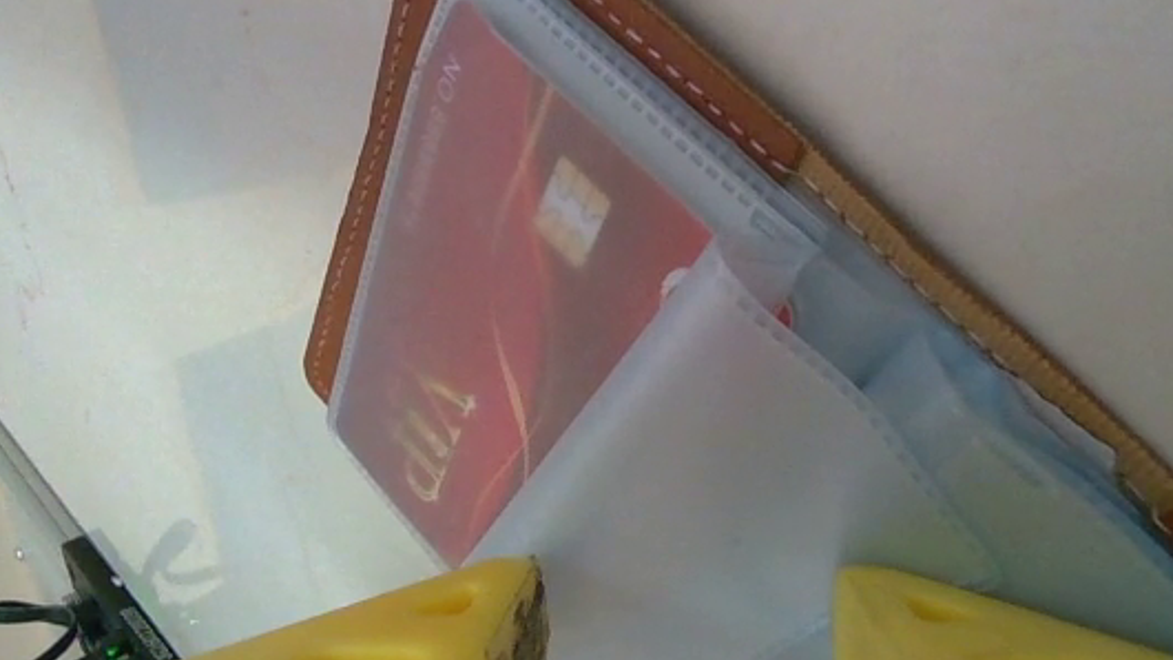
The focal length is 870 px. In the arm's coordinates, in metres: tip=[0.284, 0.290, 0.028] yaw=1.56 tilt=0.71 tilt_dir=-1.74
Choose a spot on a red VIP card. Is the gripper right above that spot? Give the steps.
Red VIP card: at (490, 291)
Spot straight below the gripper: (718, 579)
Error right in the image ≈ -0.040 m
Error up in the image ≈ 0.025 m
Image right, in the arm's axes = (cos(yaw), sin(yaw)) = (cos(1.56), sin(1.56)) = (0.011, 1.000)
Image up, in the arm's axes = (-sin(yaw), cos(yaw)) = (-1.000, 0.011)
Move = error right · image right + error up · image up = -0.040 · (0.011, 1.000) + 0.025 · (-1.000, 0.011) = (-0.025, -0.040) m
Target = tip + move = (0.284, 0.290) + (-0.025, -0.040) = (0.259, 0.250) m
Length of the move = √((-0.025)² + (-0.040)²) = 0.047 m
Lined up (within 0.02 m)? 0.047 ≥ 0.02, so no
